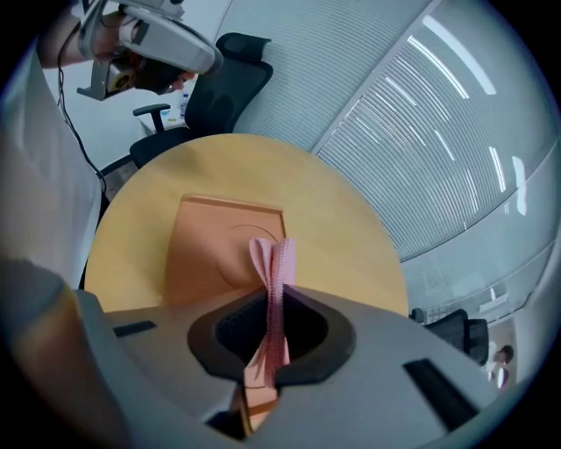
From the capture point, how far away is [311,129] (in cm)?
70.1

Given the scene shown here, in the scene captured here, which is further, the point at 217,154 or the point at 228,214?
the point at 217,154

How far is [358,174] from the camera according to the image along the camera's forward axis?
715 millimetres

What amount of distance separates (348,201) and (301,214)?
1.037 ft

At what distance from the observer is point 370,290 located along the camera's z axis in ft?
1.05

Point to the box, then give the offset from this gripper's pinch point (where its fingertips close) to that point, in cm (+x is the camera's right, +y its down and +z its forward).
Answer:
(216, 242), offset (-6.6, -2.9, 3.7)

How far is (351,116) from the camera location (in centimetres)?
54.2

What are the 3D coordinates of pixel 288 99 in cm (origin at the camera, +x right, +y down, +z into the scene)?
(5.7, -74.5, 63.7)

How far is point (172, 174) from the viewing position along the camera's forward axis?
0.763ft

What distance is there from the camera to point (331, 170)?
25.06 inches

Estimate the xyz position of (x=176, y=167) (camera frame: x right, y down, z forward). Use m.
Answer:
(-0.233, -0.122, 0.244)

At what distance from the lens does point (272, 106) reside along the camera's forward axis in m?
0.70

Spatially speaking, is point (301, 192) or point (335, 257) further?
point (301, 192)

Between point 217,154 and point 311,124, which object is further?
point 311,124

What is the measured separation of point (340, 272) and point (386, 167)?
69.6cm

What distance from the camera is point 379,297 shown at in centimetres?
32.7

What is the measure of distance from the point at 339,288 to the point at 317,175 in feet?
1.39

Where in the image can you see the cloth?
(273, 263)

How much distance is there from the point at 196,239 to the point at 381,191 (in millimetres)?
937
